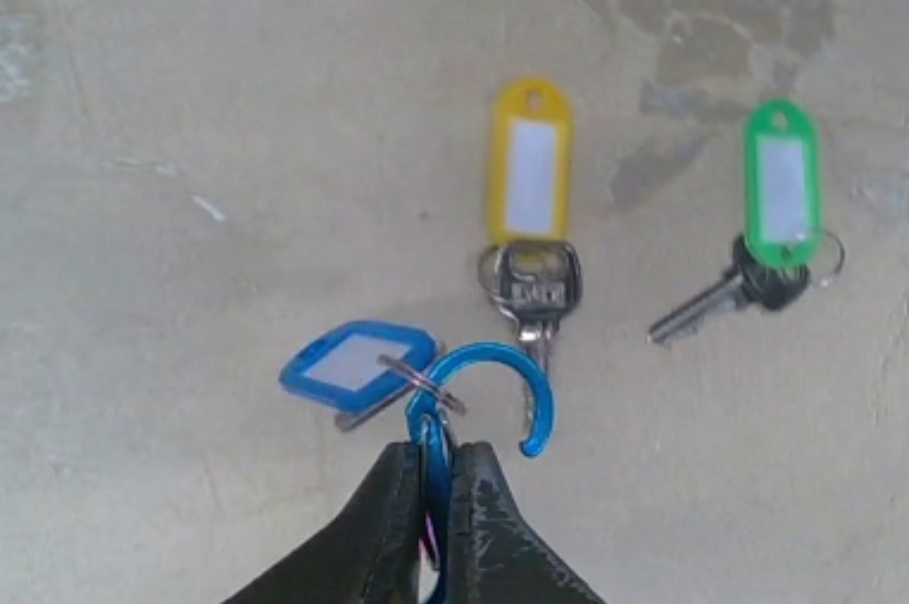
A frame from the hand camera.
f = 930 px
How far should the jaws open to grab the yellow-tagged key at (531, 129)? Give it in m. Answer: 0.02 m
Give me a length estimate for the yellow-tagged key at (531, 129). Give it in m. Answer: 0.04 m
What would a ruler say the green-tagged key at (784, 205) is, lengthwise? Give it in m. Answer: 0.05 m
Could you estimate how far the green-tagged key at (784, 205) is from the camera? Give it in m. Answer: 0.27 m
